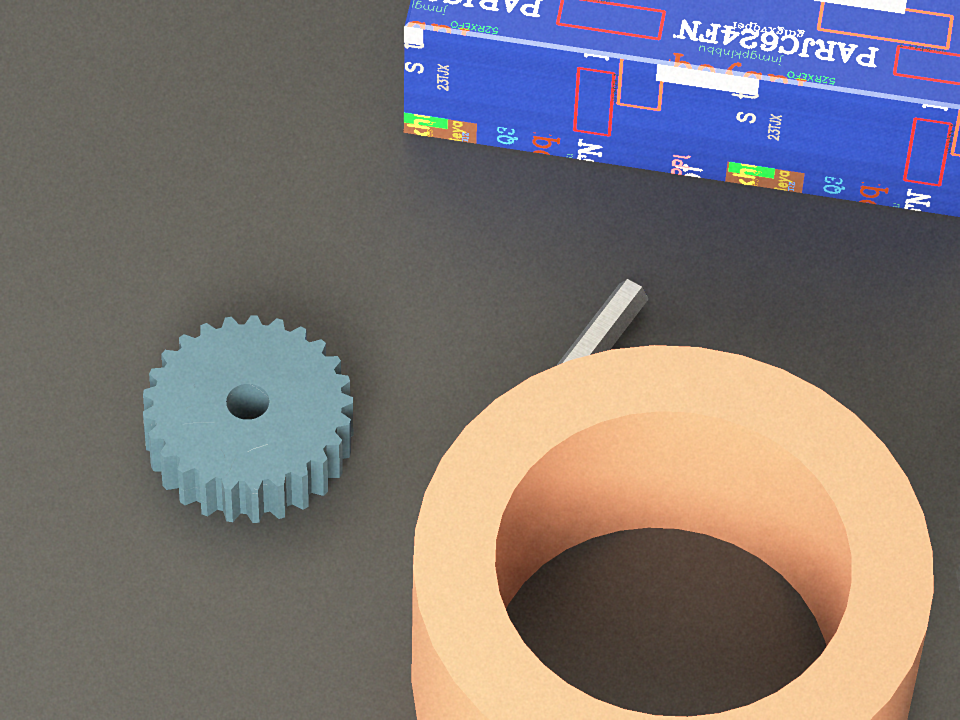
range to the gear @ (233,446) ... 0.936 m
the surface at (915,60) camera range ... 0.966 m
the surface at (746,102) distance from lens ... 0.970 m
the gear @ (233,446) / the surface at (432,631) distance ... 0.088 m
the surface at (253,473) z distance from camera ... 0.932 m
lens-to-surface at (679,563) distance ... 0.937 m
